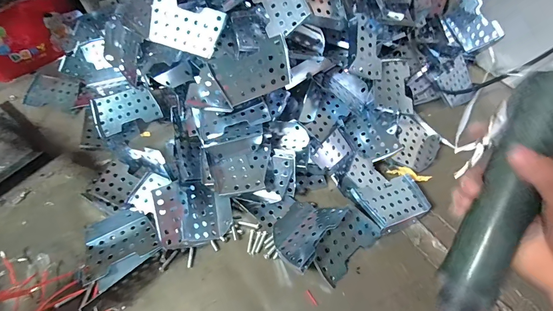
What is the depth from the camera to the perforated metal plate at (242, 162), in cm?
31.5
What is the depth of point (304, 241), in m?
0.29
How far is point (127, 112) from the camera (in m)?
0.37
